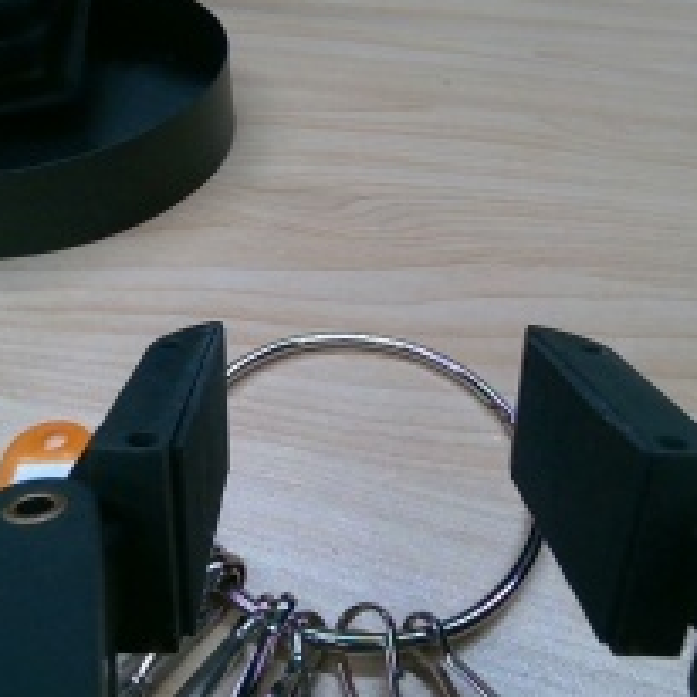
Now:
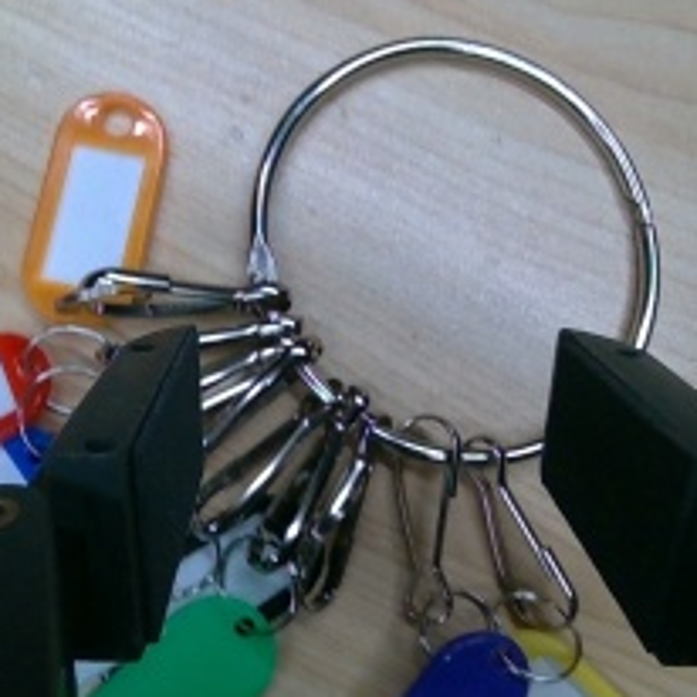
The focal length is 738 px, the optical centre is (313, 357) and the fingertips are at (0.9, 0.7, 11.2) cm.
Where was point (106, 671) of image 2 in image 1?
out of view
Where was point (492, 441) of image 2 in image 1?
[428, 616]
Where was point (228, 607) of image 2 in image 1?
out of view
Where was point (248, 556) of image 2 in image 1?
out of view
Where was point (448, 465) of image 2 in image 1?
[389, 647]
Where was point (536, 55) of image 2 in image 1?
[385, 332]
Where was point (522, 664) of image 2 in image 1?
out of view
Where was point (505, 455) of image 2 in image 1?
[444, 627]
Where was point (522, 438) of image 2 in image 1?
[456, 610]
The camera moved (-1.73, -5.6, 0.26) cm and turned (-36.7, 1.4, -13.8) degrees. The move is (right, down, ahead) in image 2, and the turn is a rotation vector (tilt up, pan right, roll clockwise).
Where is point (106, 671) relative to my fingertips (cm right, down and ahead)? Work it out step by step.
Match in image 1: out of view, so can't triangulate
Depth ≈ 12.7 cm
Right of the camera = (x - centre x) × depth / focal length = (106 - 313) × 12.7 / 738 = -3.6 cm
Down from the camera = (y - centre y) × depth / focal length = (671 - 357) × 12.7 / 738 = 5.4 cm
Offset = (right, down, depth) - fingertips = (-3.6, 5.4, 12.7) - (0.9, 0.7, 11.2) = (-4.5, 4.7, 1.5) cm
Would closing now pinch that exact spot? no
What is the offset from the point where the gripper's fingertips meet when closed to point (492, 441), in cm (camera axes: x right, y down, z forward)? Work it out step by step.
Match in image 1: (428, 616)
Lens distortion: small
Without the rotation = (428, 616) rotated by (36.7, -1.4, 13.8) degrees = (401, 149)
Shift in y = 149 - 441 = -292 px
Pixels from centre = 149 - 357 = -208 px
Depth = (focal length × move down - pixels from centre × move ahead) / shift = (738 × (-5.6) - (-208) × 0.26) / (-292) = (-4132.8 - (-54.08)) / (-292) = -4078.72 / (-292) = 14.0 cm
Right of the camera = (x - centre x) × depth / focal length = (492 - 313) × 14.0 / 738 = 3.4 cm
Down from the camera = (y - centre y) × depth / focal length = (441 - 357) × 14.0 / 738 = 1.6 cm
Offset = (right, down, depth) - fingertips = (3.4, 1.6, 14.0) - (0.9, 0.7, 11.2) = (2.5, 0.9, 2.8) cm
Would closing now pinch that exact spot? no
